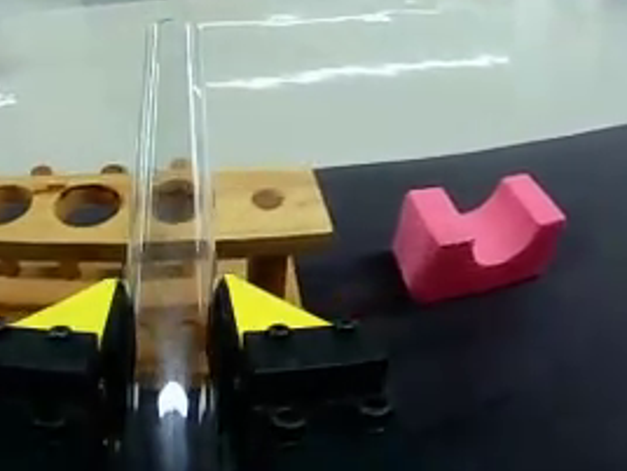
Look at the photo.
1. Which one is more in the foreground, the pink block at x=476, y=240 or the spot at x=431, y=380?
The closer one is the spot at x=431, y=380.
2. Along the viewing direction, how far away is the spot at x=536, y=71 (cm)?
264.2 cm, roughly.
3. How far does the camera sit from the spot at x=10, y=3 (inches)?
Looks like 125.1 in.
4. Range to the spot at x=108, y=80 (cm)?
Somewhere near 221.0 cm.
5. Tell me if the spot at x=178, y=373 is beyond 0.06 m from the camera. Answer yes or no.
yes
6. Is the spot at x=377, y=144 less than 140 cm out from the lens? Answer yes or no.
no
